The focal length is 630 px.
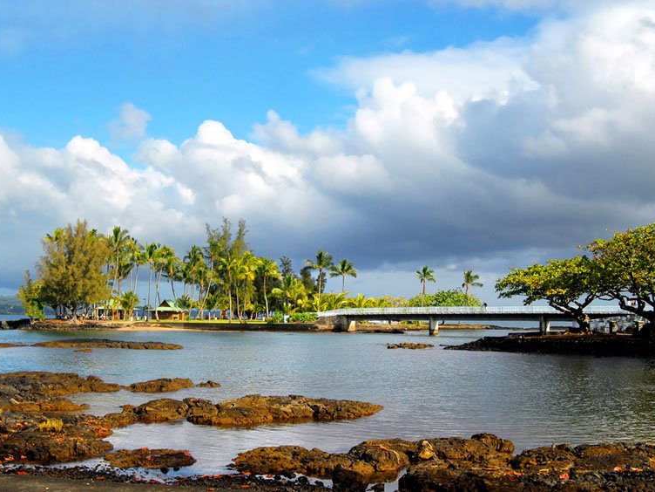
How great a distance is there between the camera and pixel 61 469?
49.3 ft

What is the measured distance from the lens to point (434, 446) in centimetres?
1734

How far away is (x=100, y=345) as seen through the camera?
68.5 m

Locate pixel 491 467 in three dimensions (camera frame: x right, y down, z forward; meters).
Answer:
(3.78, 5.09, 14.66)

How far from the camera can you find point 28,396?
89.8ft

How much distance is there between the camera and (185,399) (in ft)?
83.5

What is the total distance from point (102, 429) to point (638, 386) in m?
31.0

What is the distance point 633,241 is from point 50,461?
5795cm

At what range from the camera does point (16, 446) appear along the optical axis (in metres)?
17.1

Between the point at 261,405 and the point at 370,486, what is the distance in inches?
434

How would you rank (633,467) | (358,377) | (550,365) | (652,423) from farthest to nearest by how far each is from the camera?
(550,365), (358,377), (652,423), (633,467)

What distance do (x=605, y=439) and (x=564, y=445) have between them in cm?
528

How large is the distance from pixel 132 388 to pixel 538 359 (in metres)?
41.9

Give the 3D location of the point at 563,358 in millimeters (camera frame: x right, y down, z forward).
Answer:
(22704, 10835, 61128)

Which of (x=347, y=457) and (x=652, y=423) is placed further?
(x=652, y=423)

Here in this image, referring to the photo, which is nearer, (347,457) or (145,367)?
(347,457)

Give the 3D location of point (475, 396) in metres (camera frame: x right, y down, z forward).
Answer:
(7.57, 7.71, 32.63)

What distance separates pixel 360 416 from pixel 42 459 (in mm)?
12396

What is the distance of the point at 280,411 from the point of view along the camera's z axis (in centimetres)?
2453

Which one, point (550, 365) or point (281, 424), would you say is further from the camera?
point (550, 365)

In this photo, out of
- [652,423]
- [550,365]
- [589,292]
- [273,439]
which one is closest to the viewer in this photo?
[273,439]

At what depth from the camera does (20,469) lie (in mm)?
14948

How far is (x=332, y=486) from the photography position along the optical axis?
580 inches
